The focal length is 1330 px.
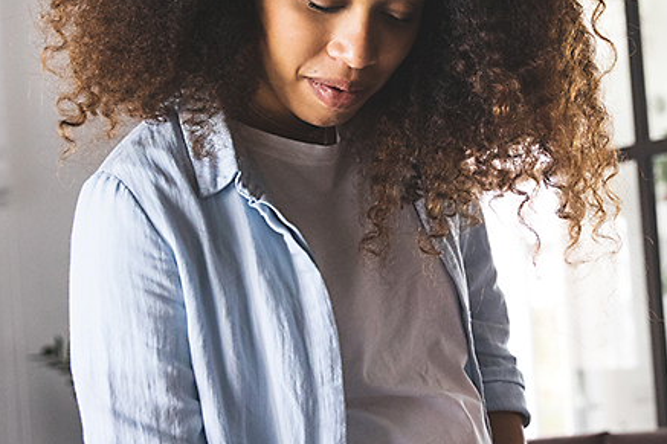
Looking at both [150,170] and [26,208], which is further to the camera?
[26,208]

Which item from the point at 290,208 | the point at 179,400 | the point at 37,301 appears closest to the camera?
the point at 179,400

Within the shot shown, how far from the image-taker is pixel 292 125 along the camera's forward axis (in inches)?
51.2

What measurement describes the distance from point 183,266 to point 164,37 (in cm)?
28

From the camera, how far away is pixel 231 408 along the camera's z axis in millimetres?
1108

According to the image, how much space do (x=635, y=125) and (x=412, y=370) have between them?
346 cm

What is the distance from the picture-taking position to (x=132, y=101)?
4.20 ft

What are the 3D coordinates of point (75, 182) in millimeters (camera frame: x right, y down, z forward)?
(-923, -139, 4902)

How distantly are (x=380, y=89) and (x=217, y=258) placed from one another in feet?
1.09

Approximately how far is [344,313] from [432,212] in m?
0.19

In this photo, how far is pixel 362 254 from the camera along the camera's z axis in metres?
1.26

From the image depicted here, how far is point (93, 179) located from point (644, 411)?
12.3 feet

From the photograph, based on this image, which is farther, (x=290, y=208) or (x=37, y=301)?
(x=37, y=301)

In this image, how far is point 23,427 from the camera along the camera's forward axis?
4.62 metres

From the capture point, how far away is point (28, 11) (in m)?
4.61

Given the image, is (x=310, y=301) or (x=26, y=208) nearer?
(x=310, y=301)

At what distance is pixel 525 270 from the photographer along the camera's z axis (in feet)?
17.1

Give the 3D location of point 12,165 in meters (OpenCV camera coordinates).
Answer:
(-1.11, -0.19, 4.76)

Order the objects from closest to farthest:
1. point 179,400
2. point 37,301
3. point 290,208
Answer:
point 179,400
point 290,208
point 37,301

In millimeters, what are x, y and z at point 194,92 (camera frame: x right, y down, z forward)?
(-127, -118, 1250)

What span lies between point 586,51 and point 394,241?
35cm

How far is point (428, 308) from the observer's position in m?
1.28

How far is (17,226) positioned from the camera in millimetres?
4720
